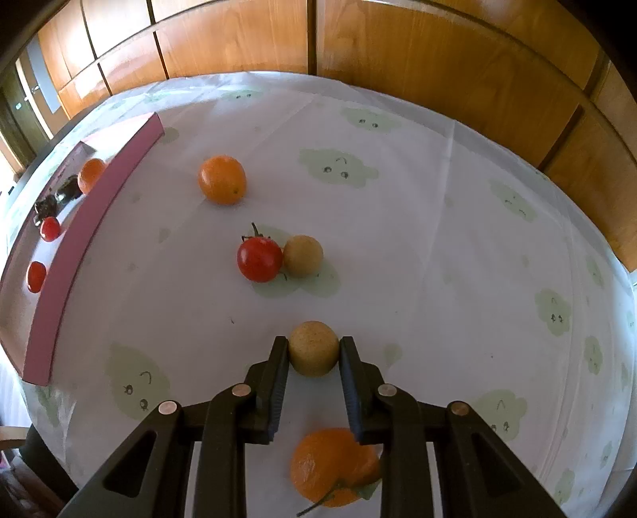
From the lens, the tan round fruit at [313, 340] is about 111 millimetres away.
Measured across, the red tomato at [259, 256] comes to 26 millimetres.
Taking depth into account, the red tomato at [259, 256] and the tan round fruit at [313, 340] are 52 millimetres apart.
